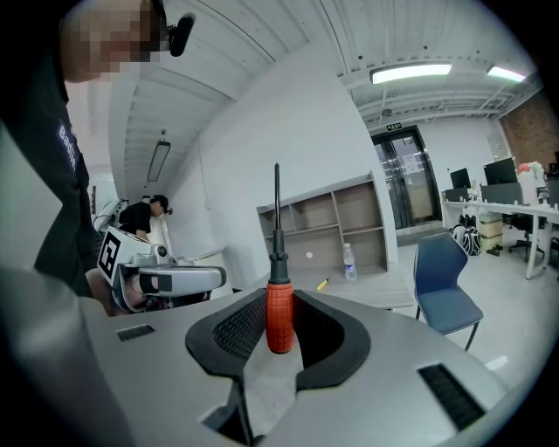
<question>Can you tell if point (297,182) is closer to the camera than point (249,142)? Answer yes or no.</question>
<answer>yes</answer>
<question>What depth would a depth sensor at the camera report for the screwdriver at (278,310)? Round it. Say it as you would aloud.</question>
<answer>ten centimetres</answer>
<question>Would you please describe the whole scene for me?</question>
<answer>This is a wide-angle view of a bright, white-walled office or workshop, with a tool with a red and black handle standing upright between dark gripper fingers in the foreground. Two people and a piece of grey and white equipment are on the left, while an open shelf unit and a glass door are further back. A blue chair and desks with monitors are on the right.</answer>
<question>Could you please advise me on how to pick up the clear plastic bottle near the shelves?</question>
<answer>Grip it gently around the middle and keep it upright so that it isn't crushed or tipped over.</answer>
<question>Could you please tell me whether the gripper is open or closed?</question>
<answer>Partly closed, around an object</answer>
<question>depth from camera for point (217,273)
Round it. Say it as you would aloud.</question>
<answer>fourteen centimetres</answer>
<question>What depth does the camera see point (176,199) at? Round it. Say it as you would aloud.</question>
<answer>two hundred forty-five centimetres</answer>
